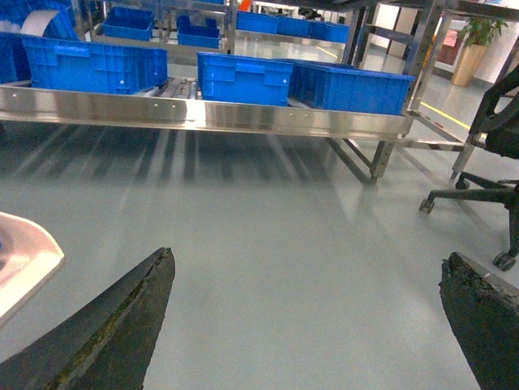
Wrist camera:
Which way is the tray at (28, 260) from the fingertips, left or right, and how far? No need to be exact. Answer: Left by 7 inches.
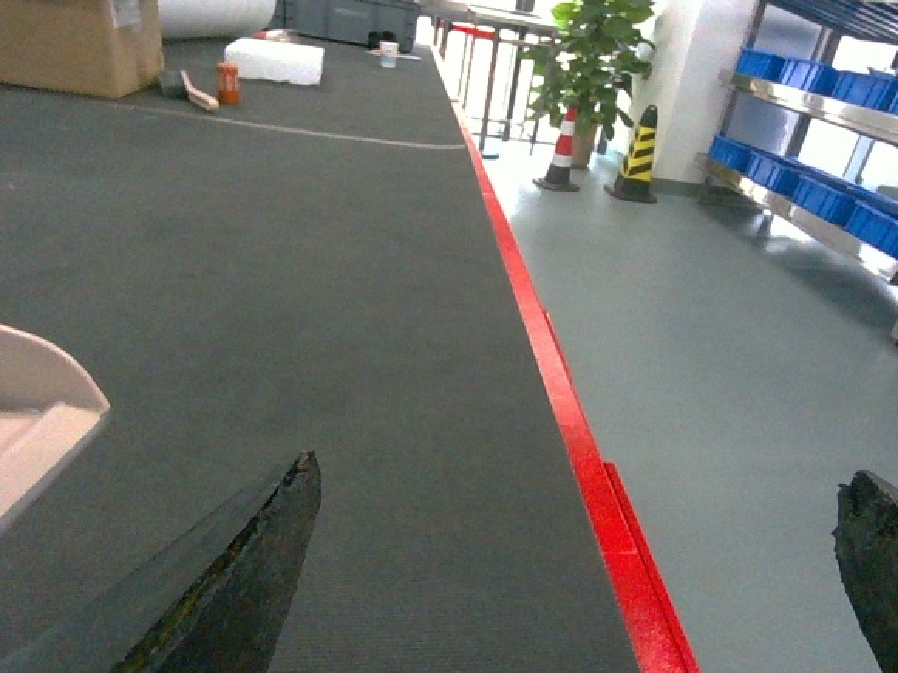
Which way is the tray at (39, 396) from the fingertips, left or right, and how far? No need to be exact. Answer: Left by 8 inches.
